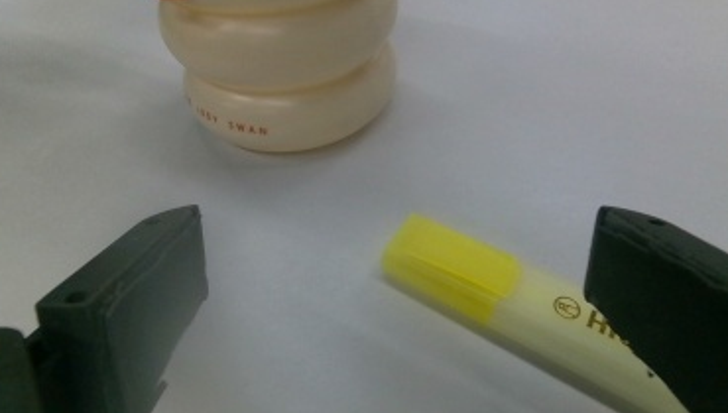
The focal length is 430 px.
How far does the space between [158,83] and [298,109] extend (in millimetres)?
117

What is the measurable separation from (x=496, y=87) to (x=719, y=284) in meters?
0.179

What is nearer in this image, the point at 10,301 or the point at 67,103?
the point at 10,301

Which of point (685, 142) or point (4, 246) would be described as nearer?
point (4, 246)

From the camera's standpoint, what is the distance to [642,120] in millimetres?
203

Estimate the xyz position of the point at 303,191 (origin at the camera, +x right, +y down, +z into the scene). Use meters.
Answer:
(-0.025, -0.006, 0.180)

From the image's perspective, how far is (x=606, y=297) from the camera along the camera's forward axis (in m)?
0.085

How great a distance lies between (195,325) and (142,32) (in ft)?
0.759

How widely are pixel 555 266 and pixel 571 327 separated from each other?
0.033 meters

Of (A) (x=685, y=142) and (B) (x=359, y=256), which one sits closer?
(B) (x=359, y=256)

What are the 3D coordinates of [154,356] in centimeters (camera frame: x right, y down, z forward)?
(-3.5, 2.5, 7.0)

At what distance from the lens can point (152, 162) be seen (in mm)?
195

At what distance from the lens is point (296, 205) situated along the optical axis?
175mm

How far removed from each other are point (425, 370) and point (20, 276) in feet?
0.494

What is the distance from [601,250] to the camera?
83 mm

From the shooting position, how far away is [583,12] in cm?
27.6

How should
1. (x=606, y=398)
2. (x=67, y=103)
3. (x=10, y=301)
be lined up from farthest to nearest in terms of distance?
(x=67, y=103), (x=10, y=301), (x=606, y=398)

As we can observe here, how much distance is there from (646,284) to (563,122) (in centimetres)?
14.6

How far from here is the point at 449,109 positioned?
214 millimetres

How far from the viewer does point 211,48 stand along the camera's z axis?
152 mm

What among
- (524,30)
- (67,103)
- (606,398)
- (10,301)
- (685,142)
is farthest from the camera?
(524,30)

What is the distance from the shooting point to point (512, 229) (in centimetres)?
16.3

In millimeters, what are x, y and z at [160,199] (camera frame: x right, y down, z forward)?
(-87, -3, 180)
